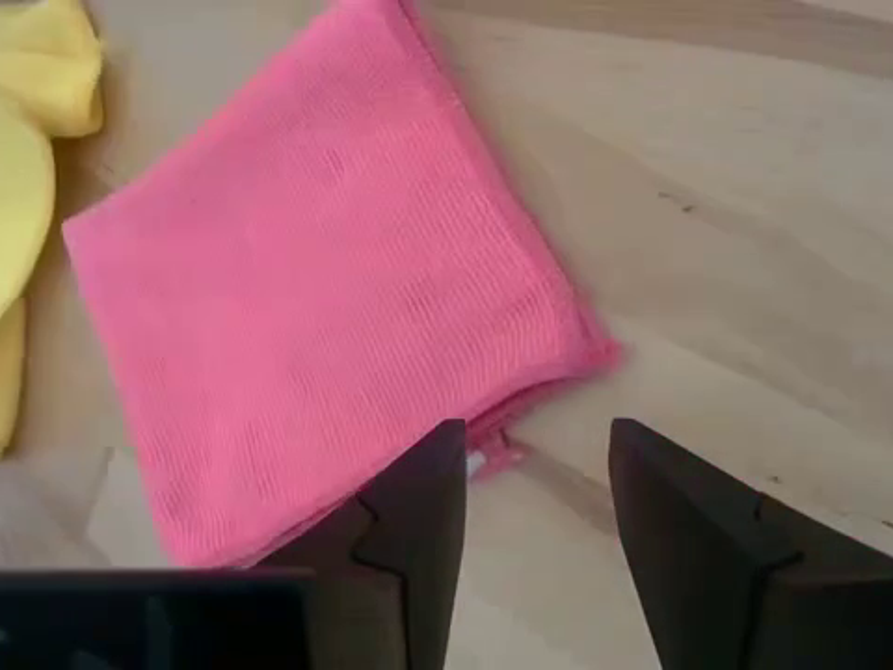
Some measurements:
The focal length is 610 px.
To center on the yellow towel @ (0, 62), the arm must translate left.
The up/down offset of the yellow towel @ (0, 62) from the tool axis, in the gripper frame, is 76 mm up.
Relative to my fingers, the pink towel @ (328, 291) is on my left.
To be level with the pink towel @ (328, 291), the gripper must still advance 92 mm.
